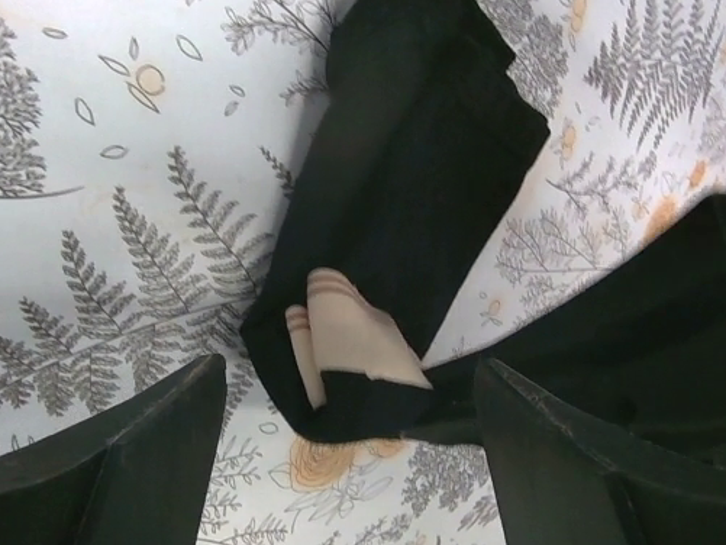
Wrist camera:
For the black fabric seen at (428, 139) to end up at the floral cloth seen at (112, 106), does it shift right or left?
left
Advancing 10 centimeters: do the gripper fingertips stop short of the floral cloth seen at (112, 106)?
no
